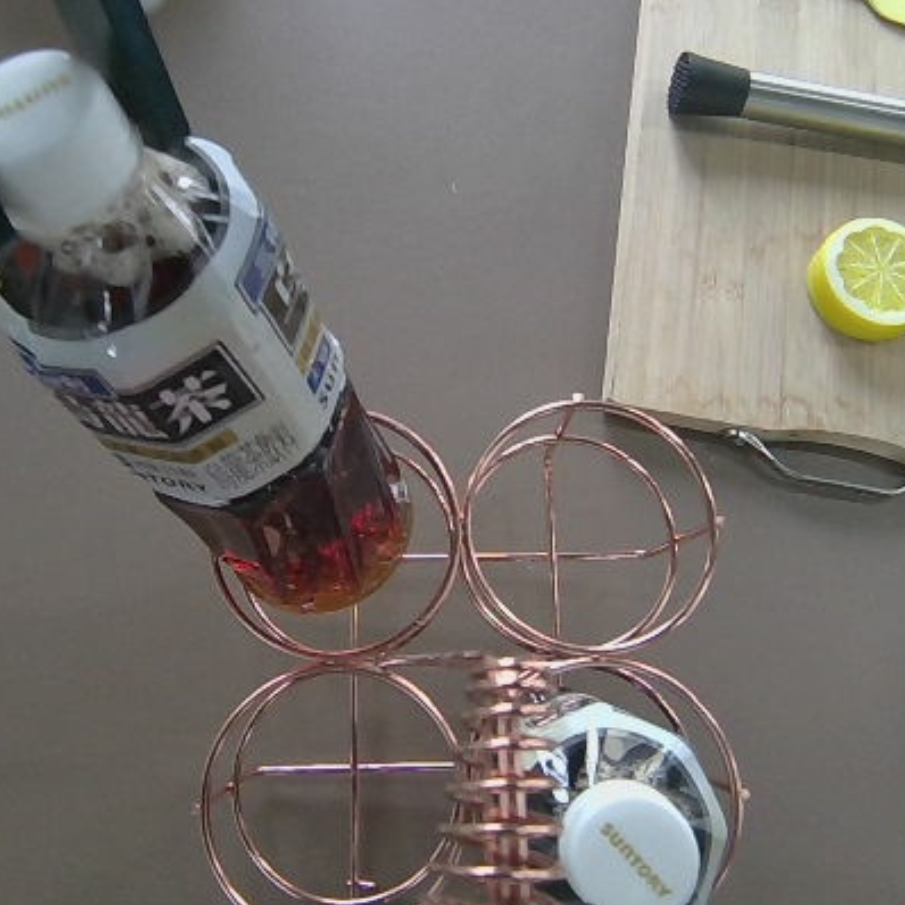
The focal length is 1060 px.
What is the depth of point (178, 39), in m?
0.57
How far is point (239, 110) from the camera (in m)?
0.56
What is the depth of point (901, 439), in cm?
51.2
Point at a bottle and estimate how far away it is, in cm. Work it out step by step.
Position in the image: (146, 292)
Edge pixels: (62, 401), (293, 264)
Apparent size = √((293 − 62)² + (401 − 264)²) = 269 px
Real size ≈ 6.7 cm
Distance = focal length × real size ÷ apparent size = 1060 × 6.7 ÷ 269 = 26.4 cm
